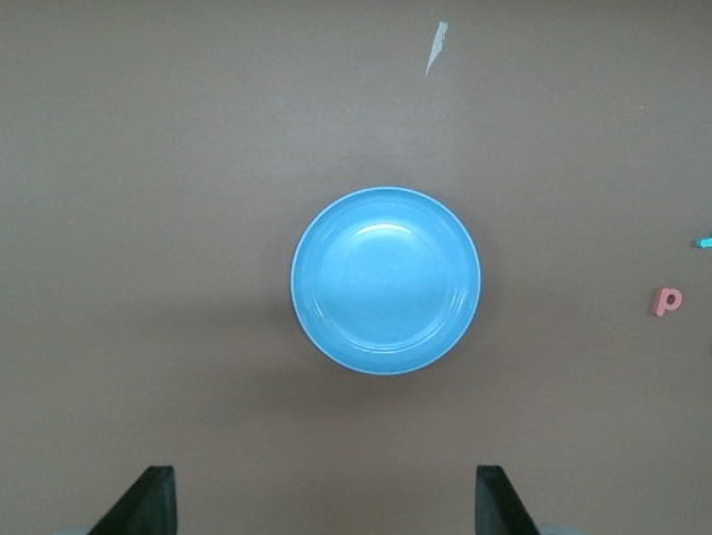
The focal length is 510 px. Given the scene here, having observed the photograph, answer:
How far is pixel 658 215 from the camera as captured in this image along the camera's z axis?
554 millimetres

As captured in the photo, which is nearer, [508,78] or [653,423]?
[508,78]

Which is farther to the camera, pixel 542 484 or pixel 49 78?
pixel 542 484

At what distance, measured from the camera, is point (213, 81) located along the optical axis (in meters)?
0.524

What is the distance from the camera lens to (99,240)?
1.766 feet

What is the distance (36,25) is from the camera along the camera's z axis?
513mm

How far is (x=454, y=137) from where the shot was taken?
538 millimetres

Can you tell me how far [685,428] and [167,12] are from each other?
727 mm

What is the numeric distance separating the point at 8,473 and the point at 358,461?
0.394 m

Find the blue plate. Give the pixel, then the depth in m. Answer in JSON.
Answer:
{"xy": [386, 281], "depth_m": 0.546}

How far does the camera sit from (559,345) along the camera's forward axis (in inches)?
22.28

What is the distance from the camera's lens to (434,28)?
0.526m

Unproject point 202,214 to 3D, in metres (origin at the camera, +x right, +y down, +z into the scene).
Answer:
(-0.162, -0.056, 0.538)

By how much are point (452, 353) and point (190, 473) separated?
32.5 cm

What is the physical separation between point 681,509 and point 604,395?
177 millimetres

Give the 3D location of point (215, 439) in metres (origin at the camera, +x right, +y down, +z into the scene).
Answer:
(-0.158, 0.193, 0.565)

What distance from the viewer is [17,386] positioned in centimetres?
55.3
